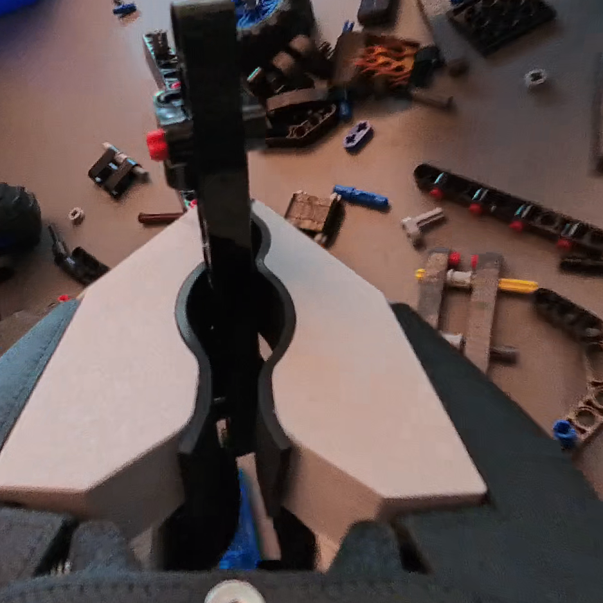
Q1. Measured from the camera, is the surface at x=105, y=45 farther than the surface at x=458, y=65? Reply YES or NO.
A1. YES

Q2. Measured from the camera, is the surface at x=0, y=165 farther than the surface at x=85, y=240? Reply YES or NO.
A2. YES

Q3. I'm checking: the surface at x=498, y=183 further than 0.1 m from the camera? Reply YES or NO.
A3. YES

